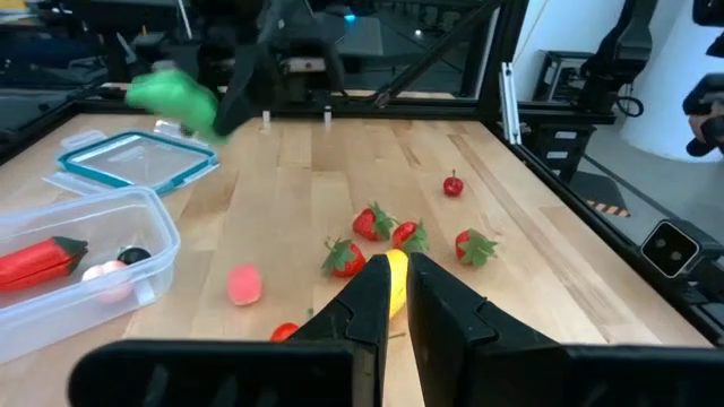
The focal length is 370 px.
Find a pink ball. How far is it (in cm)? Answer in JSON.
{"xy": [244, 278], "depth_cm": 29.2}
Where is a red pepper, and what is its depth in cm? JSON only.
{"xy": [41, 263], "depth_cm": 28.8}
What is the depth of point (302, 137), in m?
0.589
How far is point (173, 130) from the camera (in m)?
0.528
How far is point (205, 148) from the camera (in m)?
0.501
